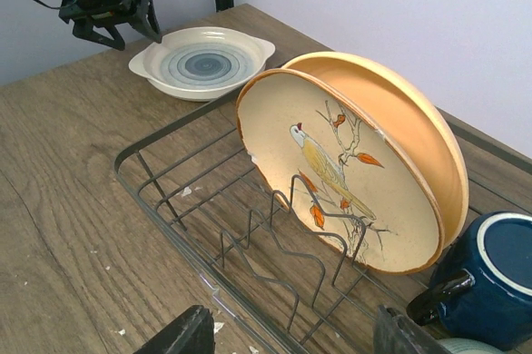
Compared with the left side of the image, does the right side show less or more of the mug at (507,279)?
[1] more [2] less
1
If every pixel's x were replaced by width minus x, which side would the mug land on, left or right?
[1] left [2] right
1
